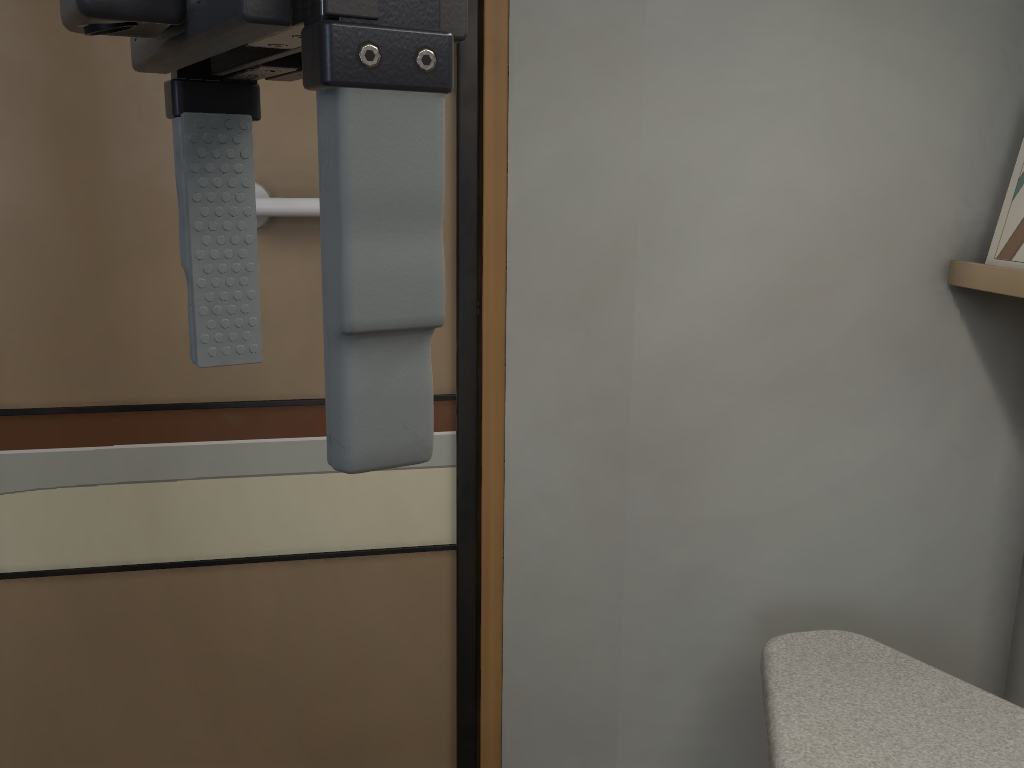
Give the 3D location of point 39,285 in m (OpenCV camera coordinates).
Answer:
(-0.357, -0.074, 0.719)

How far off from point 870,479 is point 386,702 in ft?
1.60

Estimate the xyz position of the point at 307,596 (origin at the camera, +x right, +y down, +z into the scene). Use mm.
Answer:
(-175, 182, 814)

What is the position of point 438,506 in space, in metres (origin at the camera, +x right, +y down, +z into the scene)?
(-0.063, 0.105, 0.819)

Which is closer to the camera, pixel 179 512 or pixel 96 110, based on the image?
pixel 96 110

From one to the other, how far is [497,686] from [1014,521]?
1.723ft

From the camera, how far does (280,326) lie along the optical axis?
0.76 m

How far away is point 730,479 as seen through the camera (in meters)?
0.85

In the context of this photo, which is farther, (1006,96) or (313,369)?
(1006,96)

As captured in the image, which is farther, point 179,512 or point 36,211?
point 179,512

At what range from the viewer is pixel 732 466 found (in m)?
0.85

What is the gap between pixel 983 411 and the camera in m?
0.89

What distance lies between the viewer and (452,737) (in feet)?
2.85

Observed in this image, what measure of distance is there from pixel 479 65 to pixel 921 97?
0.38m

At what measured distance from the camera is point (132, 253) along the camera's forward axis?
0.73 m

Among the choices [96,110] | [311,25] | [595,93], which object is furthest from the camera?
[595,93]

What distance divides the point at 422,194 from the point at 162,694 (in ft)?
2.46

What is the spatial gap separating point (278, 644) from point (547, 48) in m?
0.54

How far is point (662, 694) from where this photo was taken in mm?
889

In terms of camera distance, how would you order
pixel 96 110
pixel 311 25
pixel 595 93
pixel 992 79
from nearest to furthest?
pixel 311 25, pixel 96 110, pixel 595 93, pixel 992 79

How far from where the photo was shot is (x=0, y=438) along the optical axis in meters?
0.74

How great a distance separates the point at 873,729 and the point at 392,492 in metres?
0.41

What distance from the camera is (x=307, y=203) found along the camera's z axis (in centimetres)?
71.3
